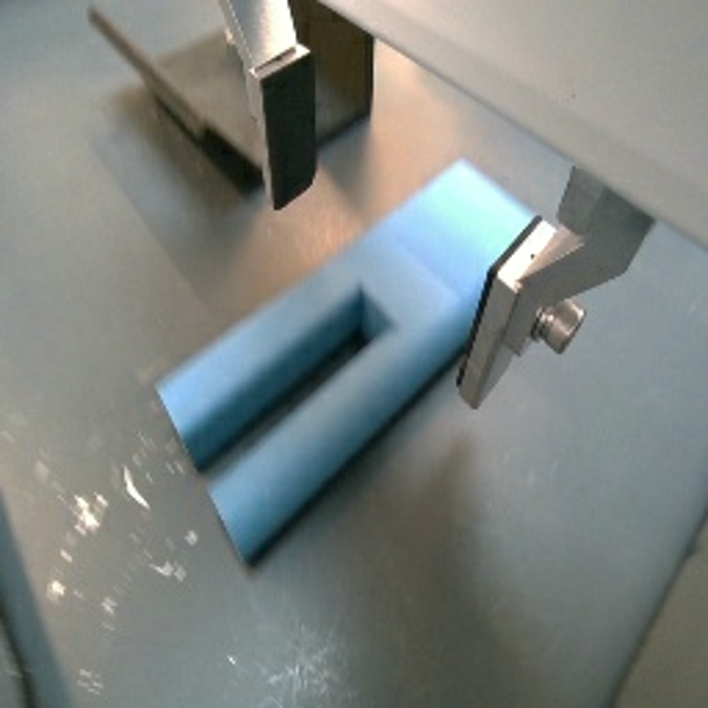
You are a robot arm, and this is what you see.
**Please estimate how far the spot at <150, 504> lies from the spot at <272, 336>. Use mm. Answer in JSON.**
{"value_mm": 59}

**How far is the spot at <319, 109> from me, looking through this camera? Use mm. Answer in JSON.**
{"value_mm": 245}

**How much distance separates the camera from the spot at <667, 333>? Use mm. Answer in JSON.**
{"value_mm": 178}

